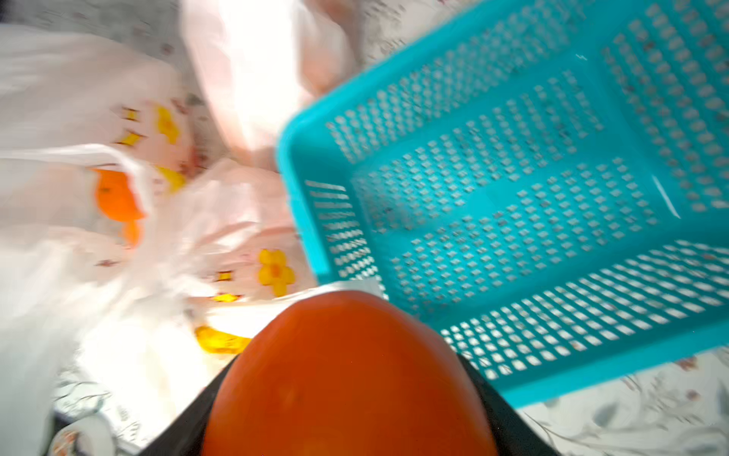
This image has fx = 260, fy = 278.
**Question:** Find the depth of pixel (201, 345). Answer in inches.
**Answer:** That's 7.6 inches.

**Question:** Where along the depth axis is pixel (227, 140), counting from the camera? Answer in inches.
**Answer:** The depth is 11.2 inches.

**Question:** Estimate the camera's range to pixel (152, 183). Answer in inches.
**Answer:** Pixel (152, 183) sits about 9.0 inches away.

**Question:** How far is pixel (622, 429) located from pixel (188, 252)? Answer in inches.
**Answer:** It comes to 17.0 inches.

